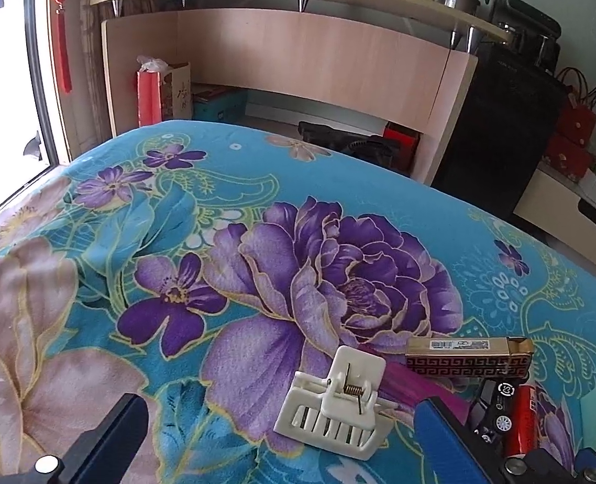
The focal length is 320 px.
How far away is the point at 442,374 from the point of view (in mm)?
167

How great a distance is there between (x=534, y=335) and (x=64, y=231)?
39.4 centimetres

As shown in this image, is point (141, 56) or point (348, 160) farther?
point (141, 56)

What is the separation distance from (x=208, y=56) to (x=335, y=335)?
60.04 inches

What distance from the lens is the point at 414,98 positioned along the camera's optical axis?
1163 mm

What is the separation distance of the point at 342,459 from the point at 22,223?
30.4 cm

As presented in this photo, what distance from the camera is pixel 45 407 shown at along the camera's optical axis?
114mm

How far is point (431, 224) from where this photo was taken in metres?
0.294

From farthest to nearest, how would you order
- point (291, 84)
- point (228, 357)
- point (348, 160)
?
1. point (291, 84)
2. point (348, 160)
3. point (228, 357)

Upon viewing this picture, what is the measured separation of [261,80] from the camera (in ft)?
4.347

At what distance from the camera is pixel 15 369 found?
4.80 inches

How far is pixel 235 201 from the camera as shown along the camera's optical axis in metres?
0.270

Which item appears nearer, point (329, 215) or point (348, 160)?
point (329, 215)

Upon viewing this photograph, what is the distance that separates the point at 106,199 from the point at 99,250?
2.87 inches

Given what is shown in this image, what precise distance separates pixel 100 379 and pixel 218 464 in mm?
78

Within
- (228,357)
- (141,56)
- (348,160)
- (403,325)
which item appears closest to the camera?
(228,357)

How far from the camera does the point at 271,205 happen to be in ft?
0.902

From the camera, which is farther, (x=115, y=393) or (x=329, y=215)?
(x=329, y=215)

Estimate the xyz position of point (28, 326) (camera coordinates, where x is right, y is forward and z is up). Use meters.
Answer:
(-0.167, 0.142, -0.043)

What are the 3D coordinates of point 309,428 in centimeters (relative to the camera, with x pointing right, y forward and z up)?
(0.6, 12.9, -8.4)

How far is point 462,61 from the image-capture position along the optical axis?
0.735 metres

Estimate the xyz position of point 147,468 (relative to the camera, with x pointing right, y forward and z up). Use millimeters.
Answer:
(-69, 108, -101)

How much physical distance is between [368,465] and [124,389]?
0.433 ft
